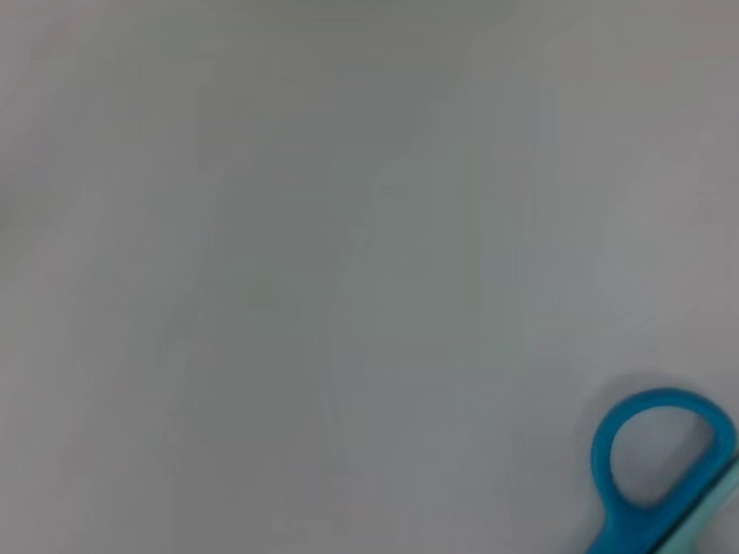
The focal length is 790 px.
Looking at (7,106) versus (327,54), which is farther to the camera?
(7,106)

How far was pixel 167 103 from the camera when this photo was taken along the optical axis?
0.794 feet

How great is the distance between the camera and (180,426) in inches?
9.01

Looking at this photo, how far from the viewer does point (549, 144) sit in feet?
0.68

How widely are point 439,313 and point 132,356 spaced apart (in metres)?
0.09

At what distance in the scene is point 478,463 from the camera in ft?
0.67

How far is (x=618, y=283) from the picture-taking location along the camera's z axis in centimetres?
19.8

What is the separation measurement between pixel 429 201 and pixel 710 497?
100 millimetres

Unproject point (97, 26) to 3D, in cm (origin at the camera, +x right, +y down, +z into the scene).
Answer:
(-8.6, -7.9, 25.3)

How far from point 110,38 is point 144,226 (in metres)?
0.06

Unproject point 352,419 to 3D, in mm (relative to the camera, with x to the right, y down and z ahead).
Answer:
(-5, 39, 214)

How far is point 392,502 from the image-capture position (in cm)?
20.8

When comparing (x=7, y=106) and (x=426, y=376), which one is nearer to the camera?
(x=426, y=376)

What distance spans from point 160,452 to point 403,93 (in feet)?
0.41

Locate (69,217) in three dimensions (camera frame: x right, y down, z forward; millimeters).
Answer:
(-93, -19, 248)

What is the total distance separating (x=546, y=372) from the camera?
0.658ft

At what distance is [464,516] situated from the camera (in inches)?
7.98

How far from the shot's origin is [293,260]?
8.83 inches

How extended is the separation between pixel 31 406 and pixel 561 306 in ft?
0.53
